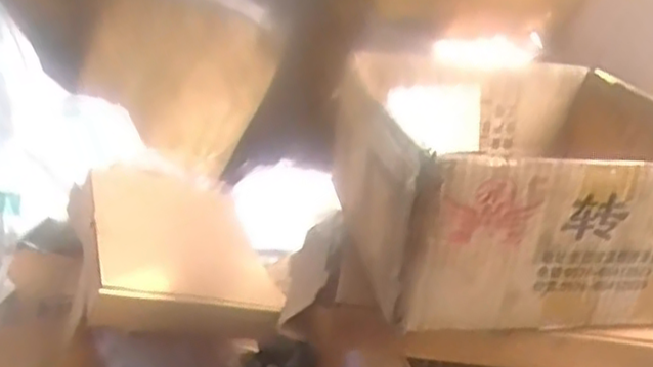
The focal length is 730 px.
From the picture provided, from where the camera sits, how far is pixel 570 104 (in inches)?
30.93

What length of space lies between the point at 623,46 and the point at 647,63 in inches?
3.17

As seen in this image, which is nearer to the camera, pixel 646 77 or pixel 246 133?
pixel 646 77

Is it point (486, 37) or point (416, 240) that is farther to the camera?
point (486, 37)

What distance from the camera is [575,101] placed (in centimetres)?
78.3

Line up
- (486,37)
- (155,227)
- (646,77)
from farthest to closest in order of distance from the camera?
(486,37), (646,77), (155,227)

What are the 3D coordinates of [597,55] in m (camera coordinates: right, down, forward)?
(0.502, -0.237, 1.331)

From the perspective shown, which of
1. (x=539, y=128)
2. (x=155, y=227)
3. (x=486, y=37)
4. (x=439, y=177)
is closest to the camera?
(x=439, y=177)

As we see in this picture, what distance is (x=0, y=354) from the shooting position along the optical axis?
80.3cm

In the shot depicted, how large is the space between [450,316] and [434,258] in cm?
5.4

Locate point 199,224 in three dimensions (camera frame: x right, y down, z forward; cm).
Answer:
(-17.0, 5.5, 99.0)

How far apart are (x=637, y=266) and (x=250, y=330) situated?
39.3 centimetres

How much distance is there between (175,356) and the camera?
76.5cm

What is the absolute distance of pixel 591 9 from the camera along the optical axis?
1324mm

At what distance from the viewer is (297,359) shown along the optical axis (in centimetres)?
83.6

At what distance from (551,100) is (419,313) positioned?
363 mm

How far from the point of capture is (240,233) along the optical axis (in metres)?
1.03

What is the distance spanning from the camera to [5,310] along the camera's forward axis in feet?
3.23

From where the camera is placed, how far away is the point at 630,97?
72.7 centimetres

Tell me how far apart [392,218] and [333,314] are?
0.322 feet

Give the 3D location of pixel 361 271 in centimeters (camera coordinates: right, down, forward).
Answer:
(3.1, 7.6, 63.3)

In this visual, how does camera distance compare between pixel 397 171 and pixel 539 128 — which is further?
pixel 539 128

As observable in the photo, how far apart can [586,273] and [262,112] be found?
3.725 ft
